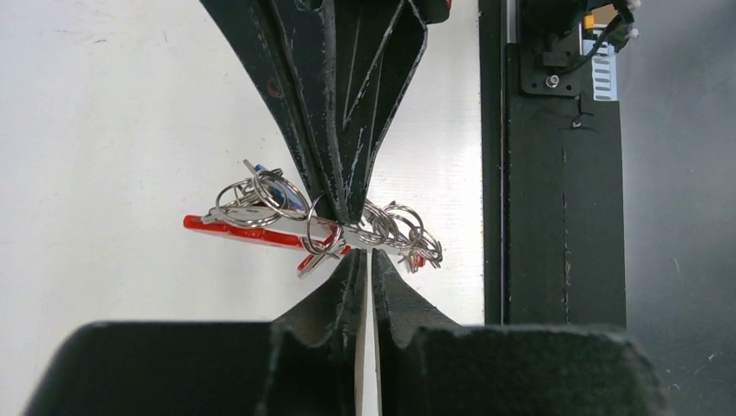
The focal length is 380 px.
Quick one: depth of pixel (x=672, y=345)? Use metres.
=> 0.403 metres
What's the distance to pixel (x=347, y=257) from the camera position? Use metres.
=> 0.129 metres
Along the viewing direction, how far away is pixel (x=100, y=87)? Use metres.
=> 0.398 metres
Give me the range from the camera to pixel (x=411, y=151). Use metres.
=> 0.407 metres
